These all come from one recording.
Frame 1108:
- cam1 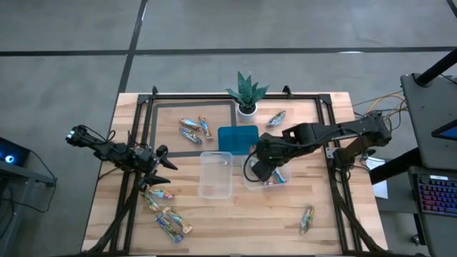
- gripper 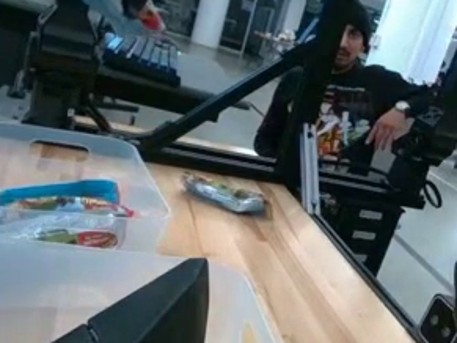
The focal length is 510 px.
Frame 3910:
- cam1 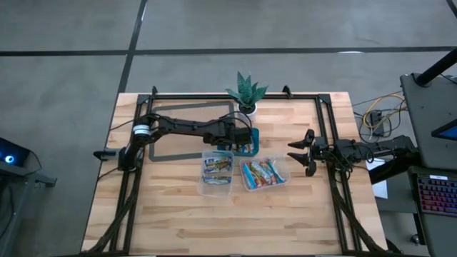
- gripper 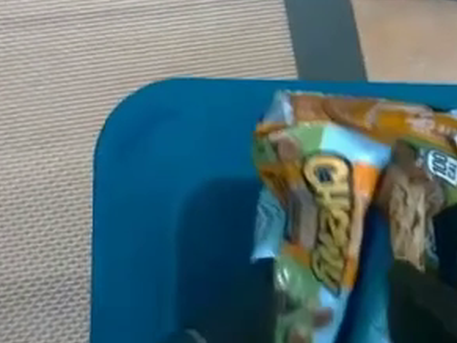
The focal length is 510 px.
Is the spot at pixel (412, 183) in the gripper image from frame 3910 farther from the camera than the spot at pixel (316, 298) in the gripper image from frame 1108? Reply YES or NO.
NO.
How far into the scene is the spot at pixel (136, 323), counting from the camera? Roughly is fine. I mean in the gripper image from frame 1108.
7 cm.
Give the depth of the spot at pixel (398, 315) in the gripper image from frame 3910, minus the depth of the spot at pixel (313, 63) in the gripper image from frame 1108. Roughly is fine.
-71 cm.
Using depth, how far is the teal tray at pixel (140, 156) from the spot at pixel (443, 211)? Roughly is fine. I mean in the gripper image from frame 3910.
8 cm.
